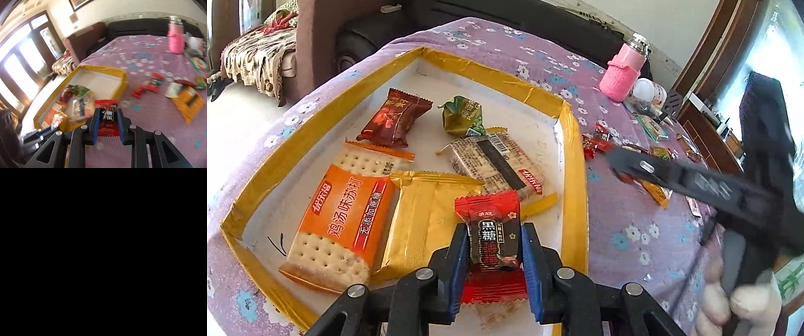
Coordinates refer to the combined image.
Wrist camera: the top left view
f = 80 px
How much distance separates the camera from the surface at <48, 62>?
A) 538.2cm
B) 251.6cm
B) 251.6cm
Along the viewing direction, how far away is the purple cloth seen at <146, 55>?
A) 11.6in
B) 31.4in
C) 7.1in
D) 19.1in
A) 11.6in
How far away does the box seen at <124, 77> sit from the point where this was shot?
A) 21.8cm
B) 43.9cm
A) 21.8cm
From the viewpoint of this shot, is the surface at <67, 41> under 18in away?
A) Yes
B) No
B) No
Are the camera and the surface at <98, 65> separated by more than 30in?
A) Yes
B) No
B) No
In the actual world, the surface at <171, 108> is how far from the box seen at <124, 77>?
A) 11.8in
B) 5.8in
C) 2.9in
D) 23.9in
B) 5.8in
